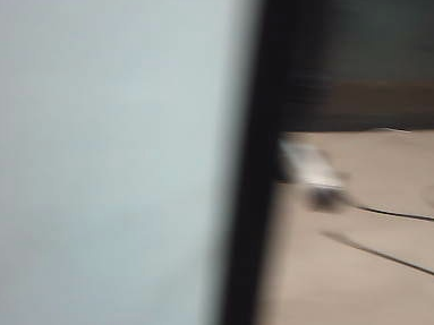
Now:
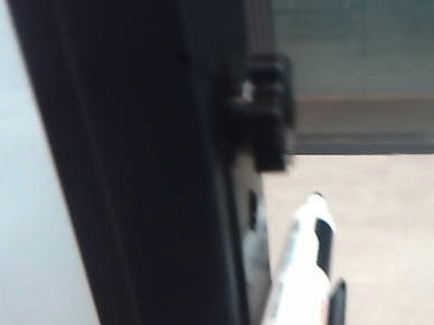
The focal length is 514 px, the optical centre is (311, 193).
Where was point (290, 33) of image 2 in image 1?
hidden
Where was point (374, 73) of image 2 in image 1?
hidden
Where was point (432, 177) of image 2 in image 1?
hidden
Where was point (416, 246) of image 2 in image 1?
hidden
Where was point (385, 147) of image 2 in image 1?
hidden
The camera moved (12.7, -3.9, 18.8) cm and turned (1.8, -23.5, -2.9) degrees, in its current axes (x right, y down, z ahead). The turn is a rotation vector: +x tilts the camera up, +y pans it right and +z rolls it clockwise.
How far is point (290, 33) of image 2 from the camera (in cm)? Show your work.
In image 1: hidden, so can't triangulate
Depth ≈ 192.3 cm
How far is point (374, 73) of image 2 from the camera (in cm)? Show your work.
In image 1: hidden, so can't triangulate
Depth ≈ 199.3 cm
